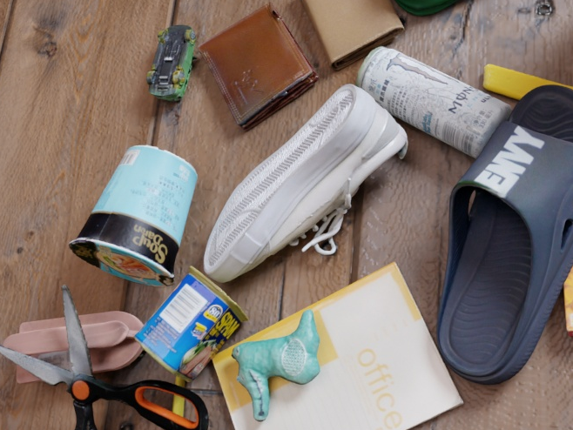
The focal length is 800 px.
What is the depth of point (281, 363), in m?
0.723
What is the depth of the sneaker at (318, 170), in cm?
77.5
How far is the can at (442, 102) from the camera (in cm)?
76.5
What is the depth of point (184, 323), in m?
0.715
